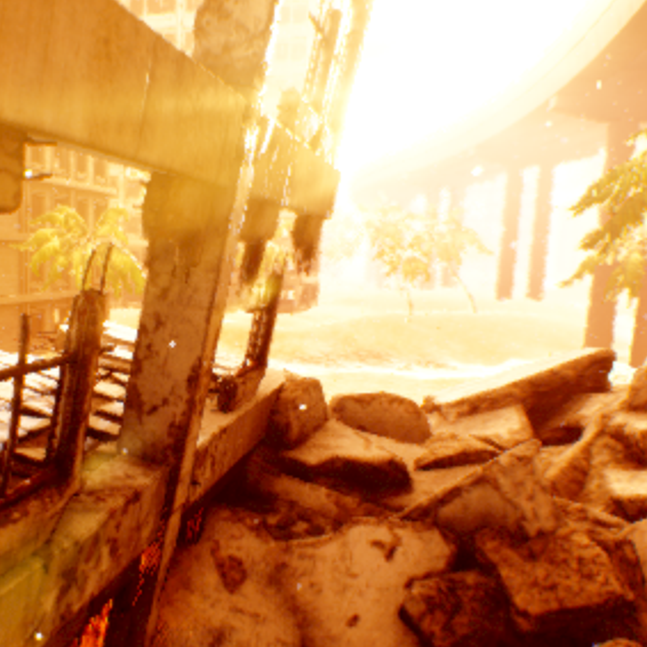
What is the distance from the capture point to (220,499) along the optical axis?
370 inches

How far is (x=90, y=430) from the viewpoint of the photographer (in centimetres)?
664

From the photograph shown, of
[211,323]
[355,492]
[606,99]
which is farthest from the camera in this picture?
[606,99]

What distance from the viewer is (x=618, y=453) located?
1268cm

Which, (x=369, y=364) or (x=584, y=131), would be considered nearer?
(x=369, y=364)

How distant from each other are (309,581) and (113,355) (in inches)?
156

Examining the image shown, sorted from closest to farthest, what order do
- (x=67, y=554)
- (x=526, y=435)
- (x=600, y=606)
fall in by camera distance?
1. (x=67, y=554)
2. (x=600, y=606)
3. (x=526, y=435)

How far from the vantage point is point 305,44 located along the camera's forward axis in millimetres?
67766

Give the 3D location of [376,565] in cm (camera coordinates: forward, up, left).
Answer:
(781, -258, -50)

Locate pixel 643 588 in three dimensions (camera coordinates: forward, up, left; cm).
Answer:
(757, -258, -298)

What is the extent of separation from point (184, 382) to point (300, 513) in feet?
12.6

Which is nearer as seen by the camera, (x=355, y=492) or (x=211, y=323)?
(x=211, y=323)

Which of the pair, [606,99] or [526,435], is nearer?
[526,435]

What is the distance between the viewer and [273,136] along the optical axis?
6.68 meters

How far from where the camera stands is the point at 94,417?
22.8 feet

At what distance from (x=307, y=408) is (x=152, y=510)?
4719 millimetres

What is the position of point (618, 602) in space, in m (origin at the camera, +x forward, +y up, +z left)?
(7.15, -2.58, -2.61)

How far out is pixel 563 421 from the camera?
1538 cm

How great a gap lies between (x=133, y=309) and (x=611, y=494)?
56.7 meters

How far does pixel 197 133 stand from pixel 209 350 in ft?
6.26

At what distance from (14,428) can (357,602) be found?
496 cm

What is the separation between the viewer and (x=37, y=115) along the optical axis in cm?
295

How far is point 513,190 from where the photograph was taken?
7465 centimetres
